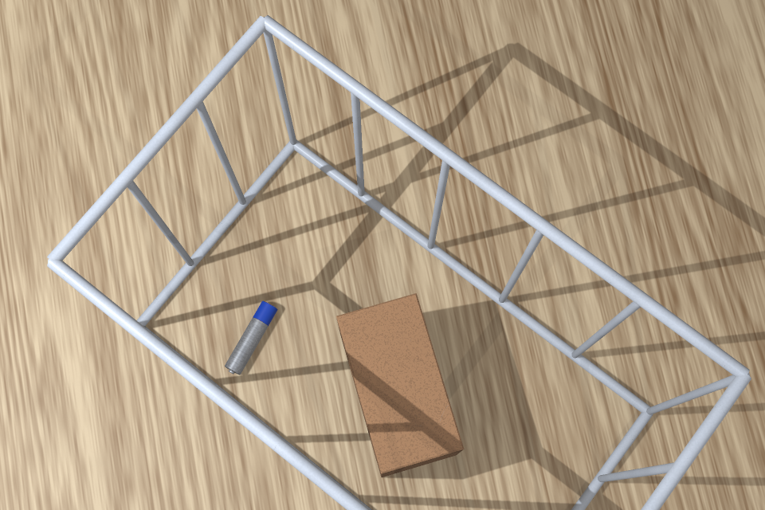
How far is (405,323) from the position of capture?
1.839 ft

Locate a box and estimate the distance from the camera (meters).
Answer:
[399,385], 0.553 meters

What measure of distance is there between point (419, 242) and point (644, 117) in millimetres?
161

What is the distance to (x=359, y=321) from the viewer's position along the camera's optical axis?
1.840 ft

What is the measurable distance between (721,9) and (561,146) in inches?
5.49

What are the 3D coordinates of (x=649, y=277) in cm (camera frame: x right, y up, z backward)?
(15.9, -1.4, -63.1)

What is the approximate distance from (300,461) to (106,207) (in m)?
0.139

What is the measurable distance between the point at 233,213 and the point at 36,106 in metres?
0.144

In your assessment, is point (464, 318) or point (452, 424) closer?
point (452, 424)

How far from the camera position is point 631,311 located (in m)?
0.473

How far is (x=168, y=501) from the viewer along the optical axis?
600 mm

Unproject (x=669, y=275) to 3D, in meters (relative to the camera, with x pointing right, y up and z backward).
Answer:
(0.171, -0.012, -0.632)

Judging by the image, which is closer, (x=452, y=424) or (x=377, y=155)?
(x=452, y=424)

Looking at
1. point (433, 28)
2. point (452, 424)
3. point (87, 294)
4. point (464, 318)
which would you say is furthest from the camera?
point (433, 28)

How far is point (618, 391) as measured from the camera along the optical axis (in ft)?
1.998

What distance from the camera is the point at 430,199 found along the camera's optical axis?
643mm

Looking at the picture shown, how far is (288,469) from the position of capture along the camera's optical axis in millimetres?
605

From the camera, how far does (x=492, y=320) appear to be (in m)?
0.625
